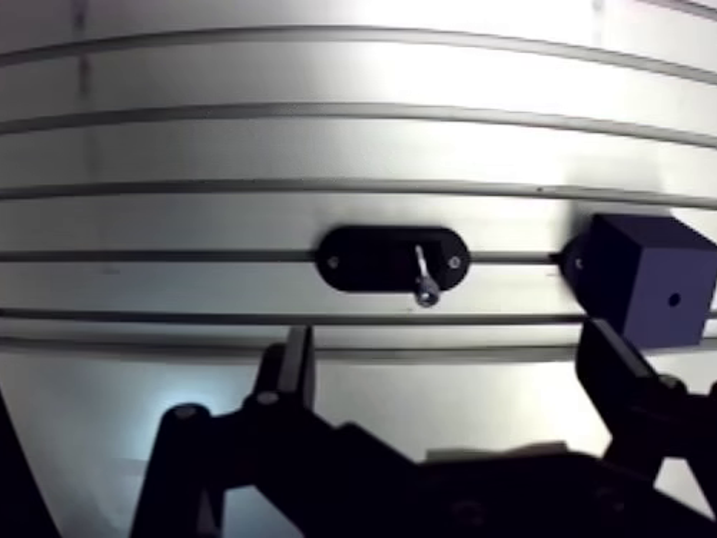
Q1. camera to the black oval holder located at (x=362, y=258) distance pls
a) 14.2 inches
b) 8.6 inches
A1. a

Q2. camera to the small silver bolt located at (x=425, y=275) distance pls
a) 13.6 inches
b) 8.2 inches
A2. a

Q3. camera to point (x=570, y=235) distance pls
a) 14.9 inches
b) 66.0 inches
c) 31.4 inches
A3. a

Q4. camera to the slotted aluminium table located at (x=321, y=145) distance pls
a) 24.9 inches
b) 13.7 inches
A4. b

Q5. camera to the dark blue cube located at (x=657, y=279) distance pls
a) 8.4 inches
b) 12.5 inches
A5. b

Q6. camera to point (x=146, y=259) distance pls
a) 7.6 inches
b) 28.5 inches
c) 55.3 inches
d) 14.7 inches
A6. d

